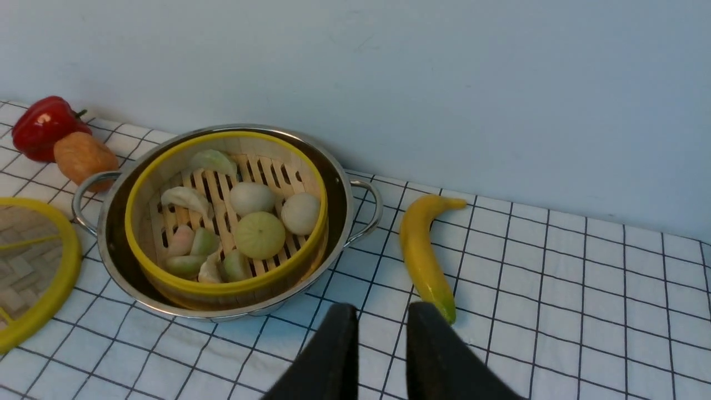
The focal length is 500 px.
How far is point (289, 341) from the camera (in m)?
0.545
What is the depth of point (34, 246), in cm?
59.2
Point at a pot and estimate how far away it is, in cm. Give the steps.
Pixel: (119, 260)
Endpoints: (111, 277), (343, 168)
Span in pixels = √((343 − 111)² + (277 − 168)²) = 256 px
True span ≈ 27.3 cm
Distance = focal length × true span ÷ span in pixels = 500 × 27.3 ÷ 256 = 53.3 cm
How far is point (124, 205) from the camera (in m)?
0.585
